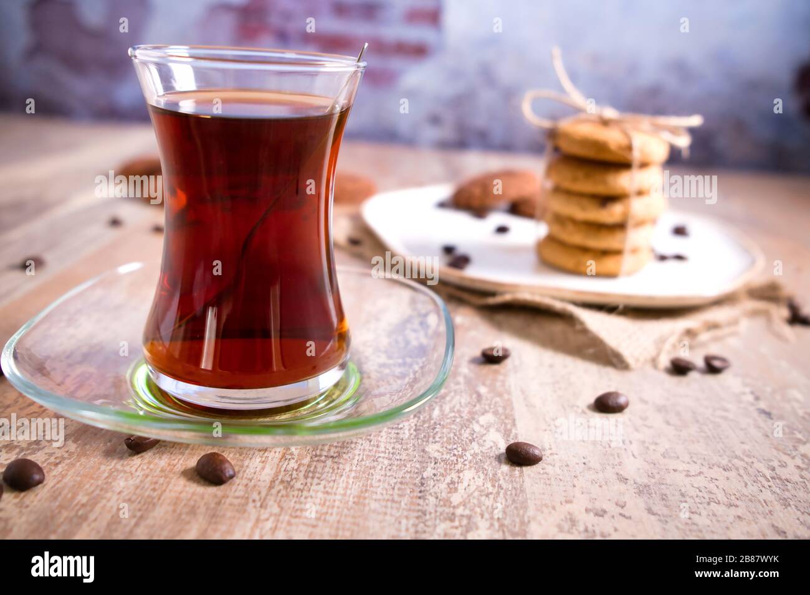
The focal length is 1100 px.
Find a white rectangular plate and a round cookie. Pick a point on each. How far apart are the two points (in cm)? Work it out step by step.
White rectangular plate: pixel (531, 274), depth: about 47.8 cm
Round cookie: pixel (607, 142), depth: about 46.6 cm
Offset in the image plane: about 6.4 cm
Depth offset = 47.8 - 46.6 = 1.2 cm
Total distance = sqrt(offset in the image plane^2 + depth offset^2) = sqrt(6.4^2 + 1.2^2) = 6.5 cm
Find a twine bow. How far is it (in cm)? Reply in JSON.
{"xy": [608, 112], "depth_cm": 49.2}
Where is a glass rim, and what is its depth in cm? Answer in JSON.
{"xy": [245, 58], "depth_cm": 32.3}
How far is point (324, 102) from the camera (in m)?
0.34
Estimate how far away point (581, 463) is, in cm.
35.0
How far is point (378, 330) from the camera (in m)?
0.39
